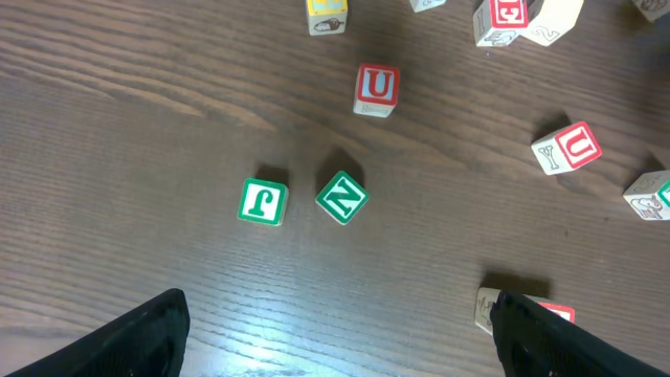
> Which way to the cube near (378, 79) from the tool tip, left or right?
right
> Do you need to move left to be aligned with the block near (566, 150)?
no
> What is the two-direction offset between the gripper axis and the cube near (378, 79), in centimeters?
3.1 cm to the right / 3.4 cm up
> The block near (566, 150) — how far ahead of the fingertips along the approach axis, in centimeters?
around 17.6 cm
